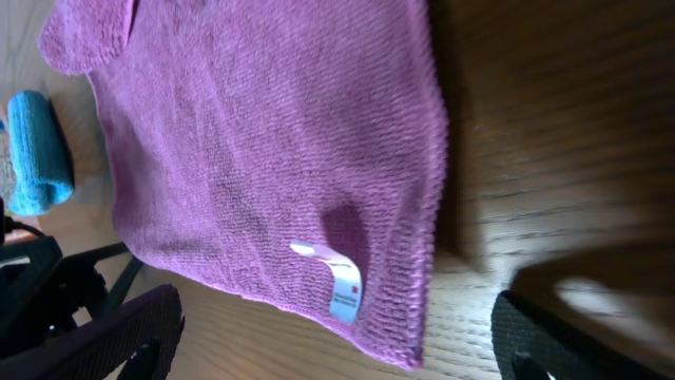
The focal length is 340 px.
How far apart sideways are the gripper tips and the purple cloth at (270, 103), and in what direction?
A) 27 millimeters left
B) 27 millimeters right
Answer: A
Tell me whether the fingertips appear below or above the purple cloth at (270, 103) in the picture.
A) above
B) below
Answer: B
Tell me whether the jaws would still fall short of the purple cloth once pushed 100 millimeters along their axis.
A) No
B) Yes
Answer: A
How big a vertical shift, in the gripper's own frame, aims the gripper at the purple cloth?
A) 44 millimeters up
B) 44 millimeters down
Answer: A
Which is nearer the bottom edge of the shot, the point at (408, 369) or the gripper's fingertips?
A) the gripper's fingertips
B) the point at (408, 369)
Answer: B
